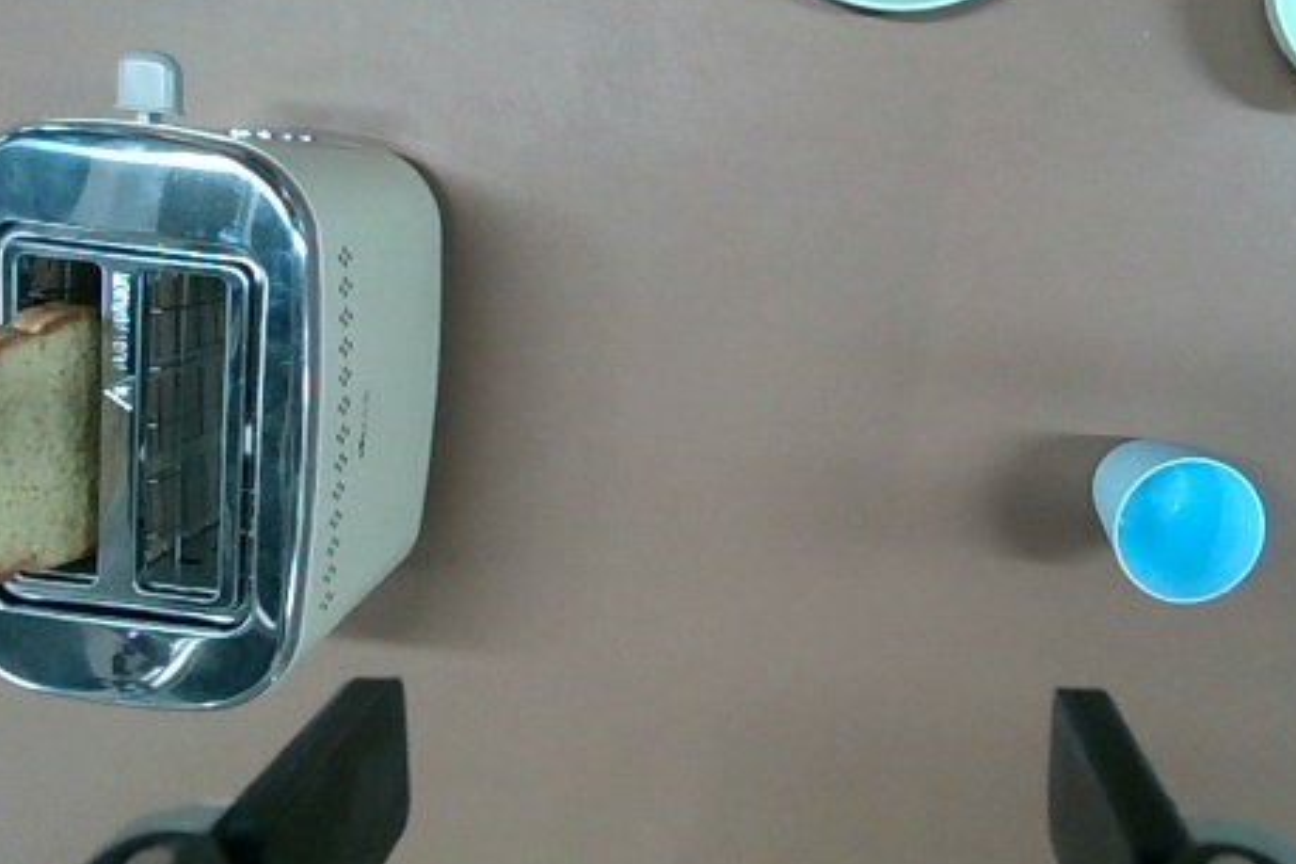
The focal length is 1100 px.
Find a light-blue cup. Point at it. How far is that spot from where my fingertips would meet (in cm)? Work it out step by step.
Where the fingertips would meet: at (730, 747), depth: about 16.4 cm
Light-blue cup: at (1181, 518), depth: about 60.9 cm
Ahead = object depth - fingertip depth = 60.9 - 16.4 = 44.5 cm
Right of the fingertips: about 22.3 cm
Down from the fingertips: about 4.0 cm
Distance = sqrt(ahead^2 + right^2 + down^2) = sqrt(44.5^2 + 22.3^2 + 4.0^2) = 49.9 cm
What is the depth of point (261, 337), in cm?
44.7
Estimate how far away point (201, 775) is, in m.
0.669
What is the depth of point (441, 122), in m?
0.610
